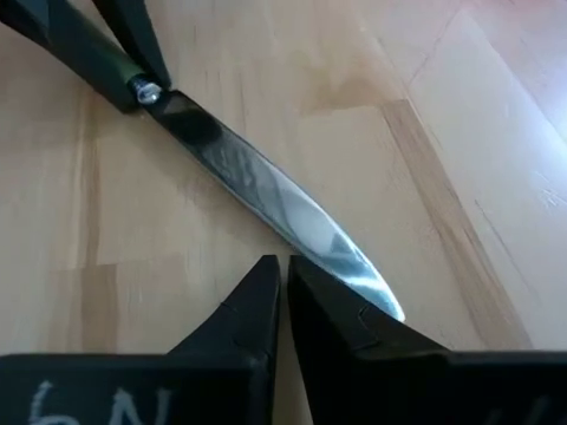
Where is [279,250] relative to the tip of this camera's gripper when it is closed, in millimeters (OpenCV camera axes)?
(-3, -6, 7)

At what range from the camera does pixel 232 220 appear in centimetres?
12.2

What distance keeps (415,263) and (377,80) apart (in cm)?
7.8

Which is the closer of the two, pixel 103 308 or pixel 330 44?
pixel 103 308

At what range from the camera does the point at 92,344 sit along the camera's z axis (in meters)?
0.102

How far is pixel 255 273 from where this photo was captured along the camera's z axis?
0.092 m

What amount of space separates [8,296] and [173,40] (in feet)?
0.405

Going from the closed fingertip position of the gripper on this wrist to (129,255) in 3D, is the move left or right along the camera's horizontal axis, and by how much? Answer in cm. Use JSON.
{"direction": "left", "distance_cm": 4.9}

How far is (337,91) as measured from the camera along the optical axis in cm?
15.2

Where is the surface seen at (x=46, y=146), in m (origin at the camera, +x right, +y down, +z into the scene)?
(-0.089, -0.025, 0.138)

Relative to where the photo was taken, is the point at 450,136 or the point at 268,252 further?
the point at 450,136

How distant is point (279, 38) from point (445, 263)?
116 mm

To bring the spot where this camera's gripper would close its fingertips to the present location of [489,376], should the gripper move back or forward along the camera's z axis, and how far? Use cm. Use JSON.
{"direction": "back", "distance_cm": 7.3}

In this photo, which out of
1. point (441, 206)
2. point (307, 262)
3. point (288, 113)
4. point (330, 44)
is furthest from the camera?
point (330, 44)

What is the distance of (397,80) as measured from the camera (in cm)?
15.5

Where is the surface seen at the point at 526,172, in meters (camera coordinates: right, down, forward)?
(0.079, -0.013, 0.132)

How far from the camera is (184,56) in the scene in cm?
16.4

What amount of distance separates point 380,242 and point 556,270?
0.049m

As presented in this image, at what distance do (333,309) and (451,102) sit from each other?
0.109 meters

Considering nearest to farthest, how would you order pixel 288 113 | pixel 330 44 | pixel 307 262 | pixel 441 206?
pixel 307 262
pixel 441 206
pixel 288 113
pixel 330 44

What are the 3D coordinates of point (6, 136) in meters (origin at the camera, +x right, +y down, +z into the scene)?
(-0.108, -0.030, 0.141)

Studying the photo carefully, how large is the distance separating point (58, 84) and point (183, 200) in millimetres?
85

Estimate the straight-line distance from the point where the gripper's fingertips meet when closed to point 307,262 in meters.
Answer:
0.012

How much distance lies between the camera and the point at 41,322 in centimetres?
10.5

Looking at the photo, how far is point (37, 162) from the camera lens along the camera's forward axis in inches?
5.27

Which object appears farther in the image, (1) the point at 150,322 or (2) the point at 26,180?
(2) the point at 26,180

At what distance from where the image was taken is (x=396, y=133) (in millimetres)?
141
